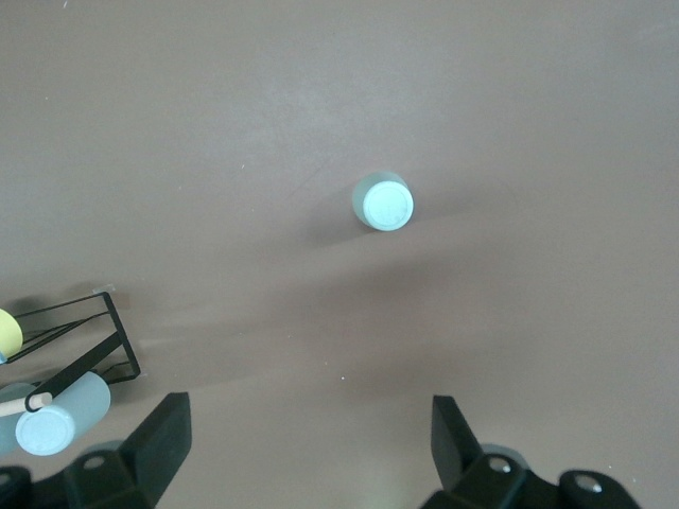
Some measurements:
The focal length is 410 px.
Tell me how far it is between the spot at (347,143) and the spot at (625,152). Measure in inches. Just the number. 14.3
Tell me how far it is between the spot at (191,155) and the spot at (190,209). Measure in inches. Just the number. 2.8
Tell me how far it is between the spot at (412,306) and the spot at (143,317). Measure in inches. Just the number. 14.9
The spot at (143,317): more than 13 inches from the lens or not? yes
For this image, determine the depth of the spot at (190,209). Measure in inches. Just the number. 21.4
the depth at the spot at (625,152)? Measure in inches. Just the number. 20.9
